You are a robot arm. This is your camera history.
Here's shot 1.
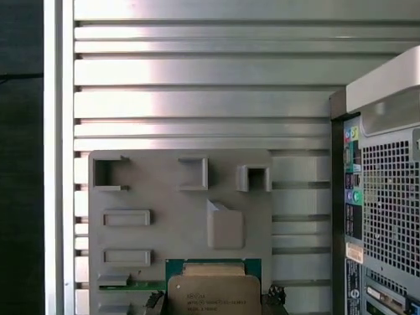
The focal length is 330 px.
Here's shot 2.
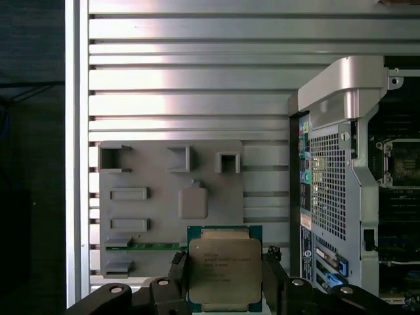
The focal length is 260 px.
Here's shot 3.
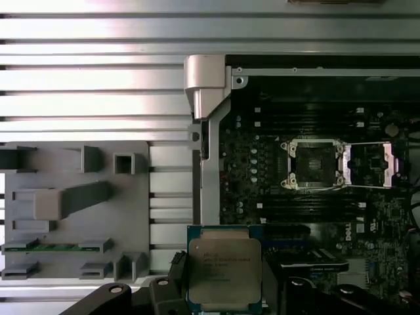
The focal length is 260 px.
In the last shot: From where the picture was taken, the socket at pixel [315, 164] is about 38.1 cm away.
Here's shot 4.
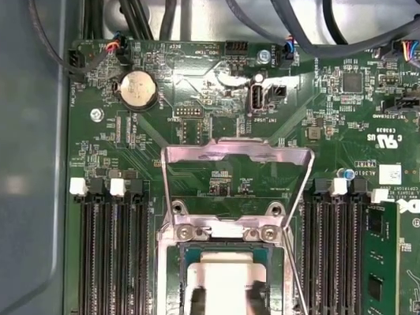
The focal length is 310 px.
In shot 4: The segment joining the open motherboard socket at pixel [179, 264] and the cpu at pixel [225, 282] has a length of 3.4 cm.
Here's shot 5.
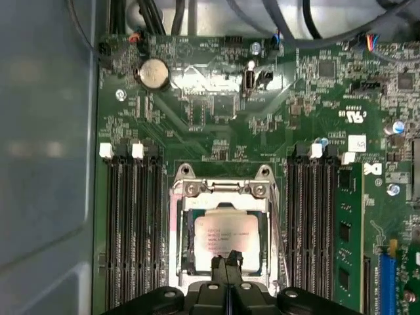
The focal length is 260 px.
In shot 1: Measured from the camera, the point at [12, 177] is 118.5 cm away.
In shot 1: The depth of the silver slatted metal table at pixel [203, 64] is 40.9 cm.
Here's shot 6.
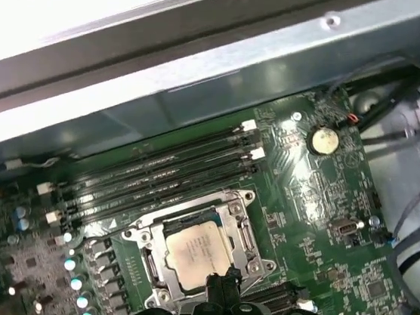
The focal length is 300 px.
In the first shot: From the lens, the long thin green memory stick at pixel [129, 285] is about 36.5 cm away.
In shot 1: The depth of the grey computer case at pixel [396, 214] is 29.5 cm.
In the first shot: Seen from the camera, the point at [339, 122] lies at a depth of 39.5 cm.
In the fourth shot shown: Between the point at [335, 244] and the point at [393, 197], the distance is 4.5 cm.
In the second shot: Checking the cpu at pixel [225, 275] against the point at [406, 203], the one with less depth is the cpu at pixel [225, 275].
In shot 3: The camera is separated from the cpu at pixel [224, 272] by 15.2 cm.
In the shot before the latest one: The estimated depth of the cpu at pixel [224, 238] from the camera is 17.4 cm.
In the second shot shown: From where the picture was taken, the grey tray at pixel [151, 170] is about 39.3 cm away.
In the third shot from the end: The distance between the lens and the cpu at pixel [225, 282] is 14.7 cm.
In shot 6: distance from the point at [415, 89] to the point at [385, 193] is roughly 8.6 cm
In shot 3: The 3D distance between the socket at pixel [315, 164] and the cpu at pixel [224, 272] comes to 27.8 cm.
